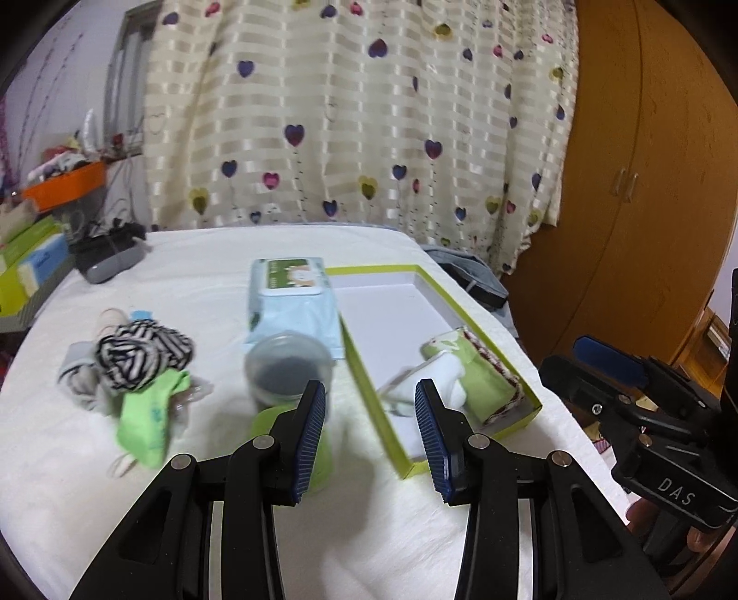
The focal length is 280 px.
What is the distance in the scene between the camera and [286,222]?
0.766 meters

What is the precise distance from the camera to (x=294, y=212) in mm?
764

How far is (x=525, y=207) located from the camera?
83.5 centimetres

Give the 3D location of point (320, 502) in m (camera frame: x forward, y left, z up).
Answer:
(0.173, 0.035, -0.138)

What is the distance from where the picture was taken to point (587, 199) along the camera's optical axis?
692mm

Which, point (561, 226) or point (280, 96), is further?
point (561, 226)

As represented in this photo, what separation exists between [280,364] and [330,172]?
2.032 ft

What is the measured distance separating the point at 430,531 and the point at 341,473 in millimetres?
84

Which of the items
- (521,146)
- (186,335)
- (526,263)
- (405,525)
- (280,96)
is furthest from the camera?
(526,263)

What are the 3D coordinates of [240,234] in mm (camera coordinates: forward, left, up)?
(514, 258, 158)

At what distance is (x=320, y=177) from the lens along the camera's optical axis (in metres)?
0.671

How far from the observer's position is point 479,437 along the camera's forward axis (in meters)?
0.077

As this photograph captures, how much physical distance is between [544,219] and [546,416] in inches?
35.12

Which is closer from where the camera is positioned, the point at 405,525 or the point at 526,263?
the point at 405,525

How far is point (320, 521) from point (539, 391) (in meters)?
0.276

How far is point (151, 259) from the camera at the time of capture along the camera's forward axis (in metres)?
0.406

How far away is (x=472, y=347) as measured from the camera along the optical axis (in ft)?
0.917

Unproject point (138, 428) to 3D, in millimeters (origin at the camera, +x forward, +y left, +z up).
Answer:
(163, 190, -95)

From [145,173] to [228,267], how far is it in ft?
1.279

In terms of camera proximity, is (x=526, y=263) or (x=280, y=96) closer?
(x=280, y=96)

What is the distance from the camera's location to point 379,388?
268mm

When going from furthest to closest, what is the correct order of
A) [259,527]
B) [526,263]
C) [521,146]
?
[526,263]
[521,146]
[259,527]

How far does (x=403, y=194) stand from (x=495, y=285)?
1.267 feet
